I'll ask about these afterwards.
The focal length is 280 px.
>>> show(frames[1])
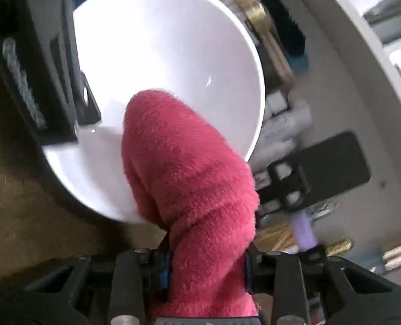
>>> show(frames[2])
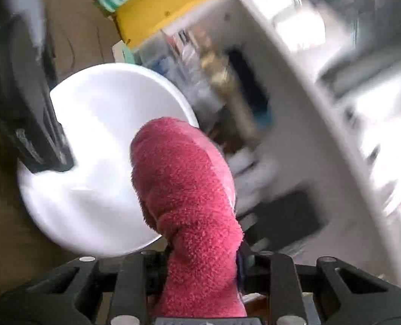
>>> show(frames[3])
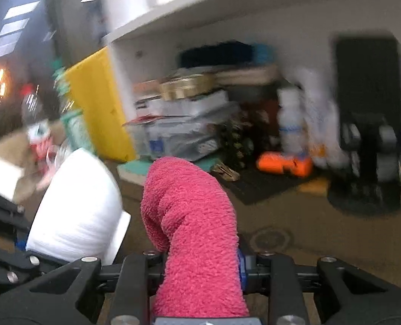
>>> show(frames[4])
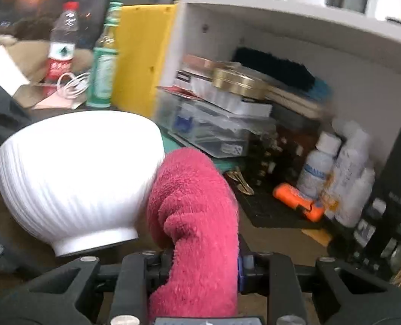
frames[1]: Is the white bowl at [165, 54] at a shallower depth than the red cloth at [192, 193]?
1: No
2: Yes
1
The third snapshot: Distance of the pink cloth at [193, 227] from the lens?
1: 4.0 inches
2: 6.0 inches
1
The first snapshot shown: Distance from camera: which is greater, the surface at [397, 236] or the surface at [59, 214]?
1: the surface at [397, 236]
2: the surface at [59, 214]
1
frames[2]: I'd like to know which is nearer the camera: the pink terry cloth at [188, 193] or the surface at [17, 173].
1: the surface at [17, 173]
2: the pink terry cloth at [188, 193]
2
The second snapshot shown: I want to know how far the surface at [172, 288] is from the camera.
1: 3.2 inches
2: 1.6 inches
1
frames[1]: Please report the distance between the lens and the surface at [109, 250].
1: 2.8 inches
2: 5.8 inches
2
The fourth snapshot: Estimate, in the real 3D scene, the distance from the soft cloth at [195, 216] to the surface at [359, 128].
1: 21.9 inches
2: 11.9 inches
2
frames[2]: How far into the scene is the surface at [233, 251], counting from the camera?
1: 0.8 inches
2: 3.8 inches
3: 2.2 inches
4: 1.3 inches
2
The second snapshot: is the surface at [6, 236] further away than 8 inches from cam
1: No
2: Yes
1
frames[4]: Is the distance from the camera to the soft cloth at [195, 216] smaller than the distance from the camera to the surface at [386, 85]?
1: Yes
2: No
1
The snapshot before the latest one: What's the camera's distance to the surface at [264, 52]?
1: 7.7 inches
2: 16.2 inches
2
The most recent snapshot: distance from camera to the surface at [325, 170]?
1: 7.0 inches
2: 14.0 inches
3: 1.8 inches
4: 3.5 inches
2
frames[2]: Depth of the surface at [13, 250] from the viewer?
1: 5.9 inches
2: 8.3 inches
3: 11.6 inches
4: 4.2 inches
4
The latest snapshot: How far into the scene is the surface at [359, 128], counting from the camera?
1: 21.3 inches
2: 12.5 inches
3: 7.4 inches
2
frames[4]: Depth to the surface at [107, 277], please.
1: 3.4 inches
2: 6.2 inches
1
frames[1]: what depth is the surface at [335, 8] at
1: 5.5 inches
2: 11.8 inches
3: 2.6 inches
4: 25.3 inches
2
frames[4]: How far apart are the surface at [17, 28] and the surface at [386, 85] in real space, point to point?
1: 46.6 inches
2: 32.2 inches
2
